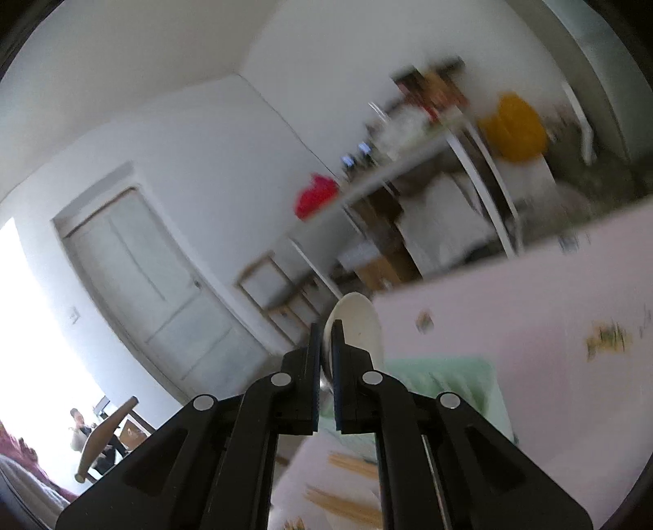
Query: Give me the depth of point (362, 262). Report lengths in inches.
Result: 57.2 in.
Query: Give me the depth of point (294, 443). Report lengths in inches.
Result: 37.9 in.
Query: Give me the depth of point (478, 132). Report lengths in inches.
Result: 50.5 in.
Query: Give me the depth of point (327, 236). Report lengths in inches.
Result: 90.4 in.
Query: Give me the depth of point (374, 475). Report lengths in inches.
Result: 8.4 in.
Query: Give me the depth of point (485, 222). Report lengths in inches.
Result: 47.1 in.
